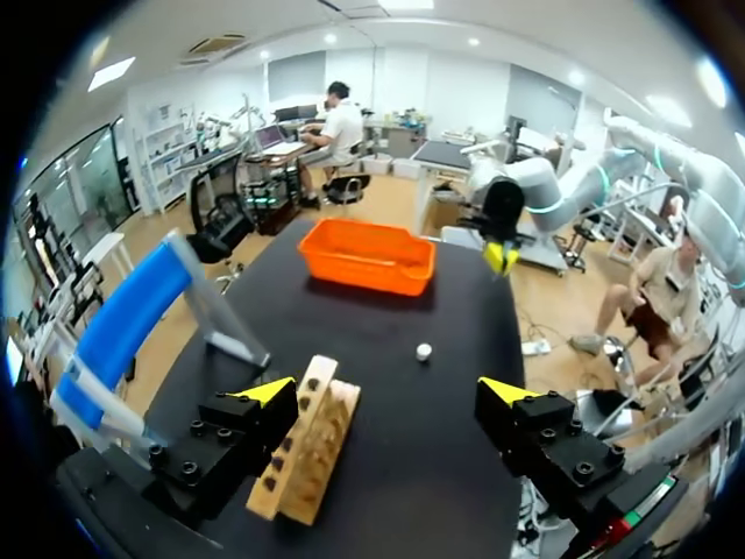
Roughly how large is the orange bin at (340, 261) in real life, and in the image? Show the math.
Actual span ≈ 32.4 cm
Edges: (300, 244), (433, 266)
Apparent span = √((433 - 300)² + (266 - 244)²) = 135 px
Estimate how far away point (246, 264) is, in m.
1.785
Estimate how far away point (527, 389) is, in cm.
114.9
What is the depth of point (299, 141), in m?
1.951
